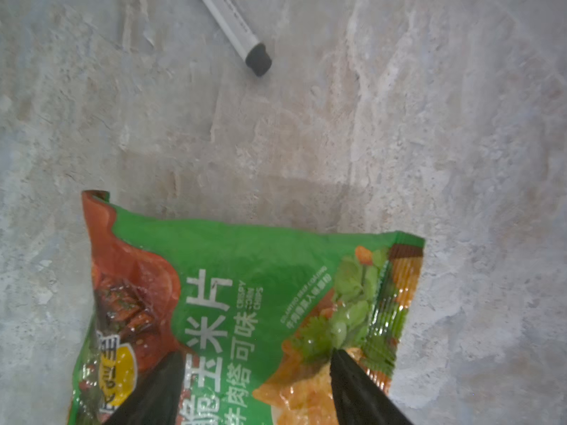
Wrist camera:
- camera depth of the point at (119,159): 10.8 cm
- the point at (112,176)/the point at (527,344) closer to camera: The point at (112,176)
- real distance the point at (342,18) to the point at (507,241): 13.2 cm
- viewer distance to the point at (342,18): 11.9 cm
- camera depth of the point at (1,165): 10.2 cm
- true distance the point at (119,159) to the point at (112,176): 0.9 cm
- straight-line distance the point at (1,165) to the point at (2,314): 7.1 cm
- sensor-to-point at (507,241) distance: 13.4 cm
